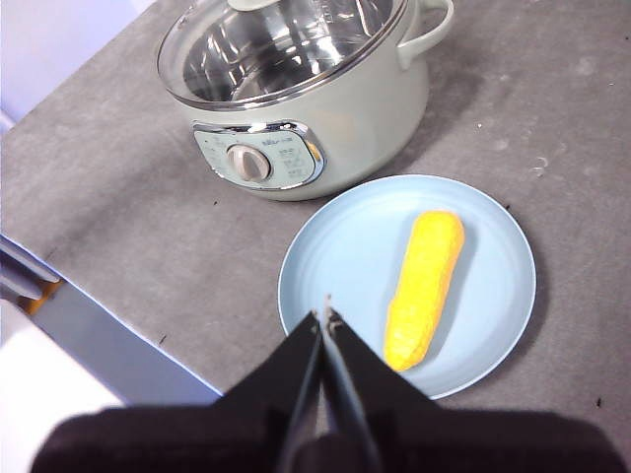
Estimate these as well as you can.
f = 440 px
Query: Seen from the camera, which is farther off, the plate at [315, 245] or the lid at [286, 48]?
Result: The more distant is the lid.
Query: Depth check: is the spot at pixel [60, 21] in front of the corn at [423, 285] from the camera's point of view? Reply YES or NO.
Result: NO
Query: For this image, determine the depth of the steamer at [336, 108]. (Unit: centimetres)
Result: Around 35.5 centimetres.
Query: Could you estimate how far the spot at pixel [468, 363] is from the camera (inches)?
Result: Maybe 12.3 inches.
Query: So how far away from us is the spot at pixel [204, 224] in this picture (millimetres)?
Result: Around 480 millimetres.
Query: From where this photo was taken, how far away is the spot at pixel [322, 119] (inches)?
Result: Somewhere near 14.1 inches.
